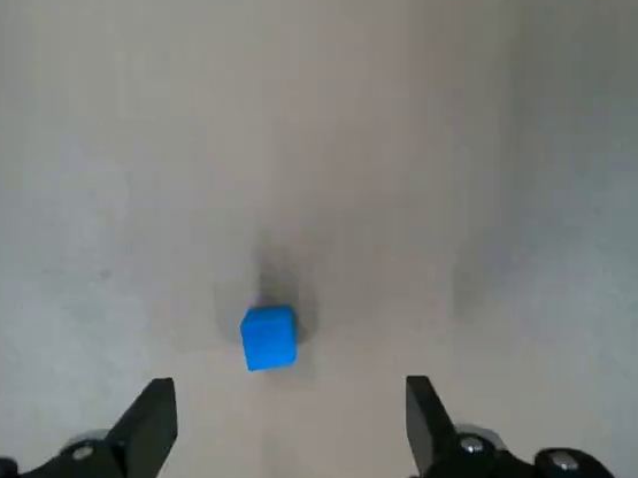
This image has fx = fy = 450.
How far into the scene is pixel x=493, y=156, counting from the camera? No need to be exact. -> ~19 centimeters
Is pixel x=271, y=282 at less than 10 centimeters from the camera? True or false? -> false
How far off is pixel x=120, y=222 from whoever took this picture? No need to be exact. -> ~19 centimeters
What is the distance between the camera and pixel x=210, y=20? No need to be exact. -> ~18 centimeters
Camera-to-pixel x=337, y=299 range? No need to be exact. -> ~20 centimeters
